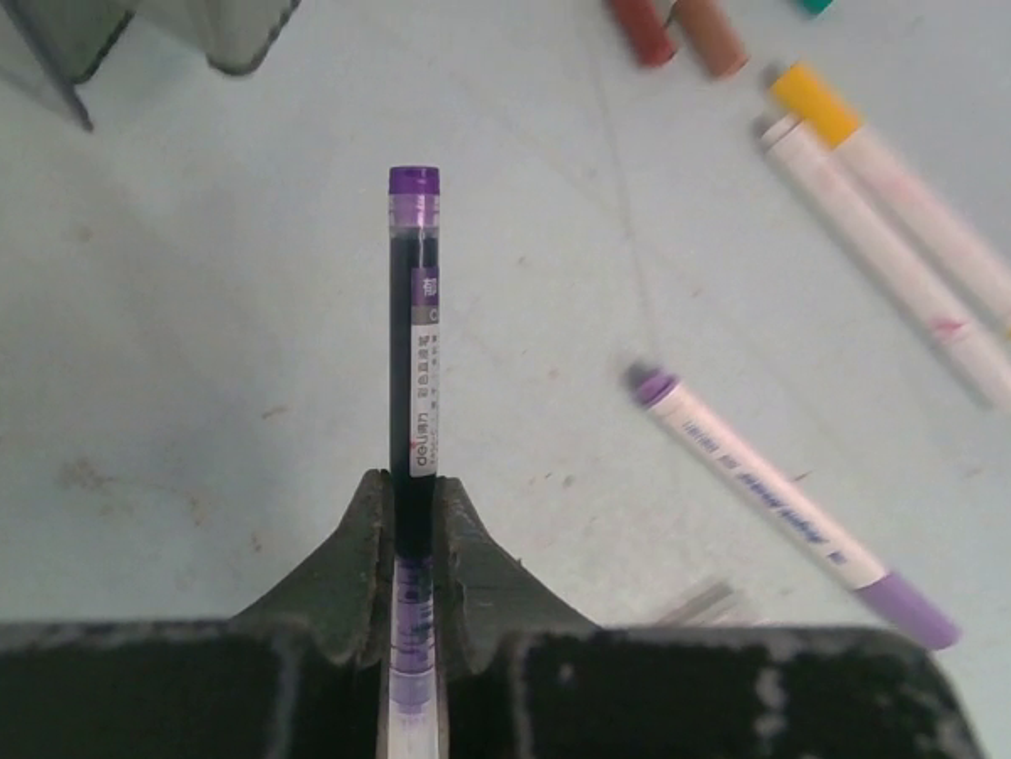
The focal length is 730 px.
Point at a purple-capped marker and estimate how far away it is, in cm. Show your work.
Position in the image: (671, 403)
Opposite edges: (632, 368), (946, 647)
Apparent size = √((946 − 632)² + (647 − 368)²) = 420 px
Real size ≈ 12.7 cm
Depth = focal length × real size / apparent size = 730 × 12.7 / 420 = 22.1 cm
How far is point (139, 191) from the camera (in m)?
0.215
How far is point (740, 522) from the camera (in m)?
0.224
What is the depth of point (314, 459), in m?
0.210
